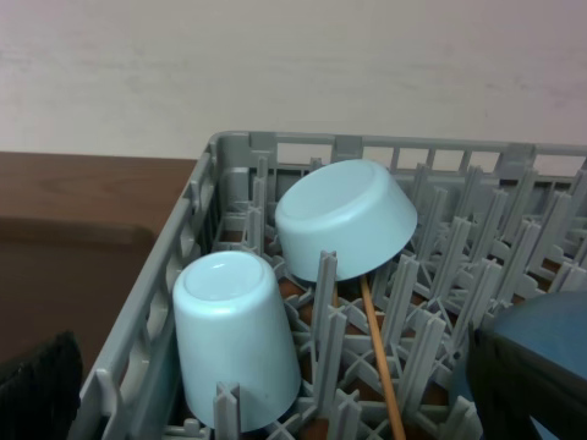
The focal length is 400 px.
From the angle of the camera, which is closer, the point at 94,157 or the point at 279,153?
the point at 279,153

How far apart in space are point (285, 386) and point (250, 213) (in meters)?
0.209

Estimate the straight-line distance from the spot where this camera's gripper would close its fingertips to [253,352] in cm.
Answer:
11.6

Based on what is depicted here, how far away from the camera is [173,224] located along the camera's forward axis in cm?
26.7

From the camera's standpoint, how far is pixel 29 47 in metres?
0.528

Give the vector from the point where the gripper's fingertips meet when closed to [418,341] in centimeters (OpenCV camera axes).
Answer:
(7.7, 3.4, 13.5)

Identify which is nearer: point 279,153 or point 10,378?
point 10,378

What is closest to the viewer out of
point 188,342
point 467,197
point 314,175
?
point 188,342

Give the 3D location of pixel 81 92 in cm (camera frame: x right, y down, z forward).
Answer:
(-31.3, -18.9, 56.0)

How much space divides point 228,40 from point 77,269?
35.3 cm

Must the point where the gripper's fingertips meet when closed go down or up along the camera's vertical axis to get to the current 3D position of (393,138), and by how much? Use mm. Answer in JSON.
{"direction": "up", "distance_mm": 122}

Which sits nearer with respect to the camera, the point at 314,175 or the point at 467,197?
the point at 314,175

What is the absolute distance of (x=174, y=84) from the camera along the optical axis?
0.557 meters

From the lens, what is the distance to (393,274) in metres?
0.342

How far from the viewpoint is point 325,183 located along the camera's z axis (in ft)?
1.064

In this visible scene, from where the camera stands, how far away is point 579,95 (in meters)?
0.573

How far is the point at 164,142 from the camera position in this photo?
1.969 feet

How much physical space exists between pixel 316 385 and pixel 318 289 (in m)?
0.061

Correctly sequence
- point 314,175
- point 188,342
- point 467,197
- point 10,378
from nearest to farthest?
point 10,378 → point 188,342 → point 314,175 → point 467,197

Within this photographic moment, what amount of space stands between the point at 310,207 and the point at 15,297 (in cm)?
26.9

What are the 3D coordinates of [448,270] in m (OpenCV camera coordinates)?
(0.128, 0.042, 0.339)

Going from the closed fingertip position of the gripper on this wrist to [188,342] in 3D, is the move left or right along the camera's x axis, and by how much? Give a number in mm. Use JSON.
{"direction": "left", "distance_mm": 48}

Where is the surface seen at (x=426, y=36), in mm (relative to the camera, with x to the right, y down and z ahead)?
(173, -242, 531)

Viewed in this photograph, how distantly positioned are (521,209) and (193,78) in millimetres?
441

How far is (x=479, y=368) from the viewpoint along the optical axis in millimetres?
94

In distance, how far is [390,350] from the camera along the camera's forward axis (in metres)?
0.293

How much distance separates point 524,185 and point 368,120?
0.232m
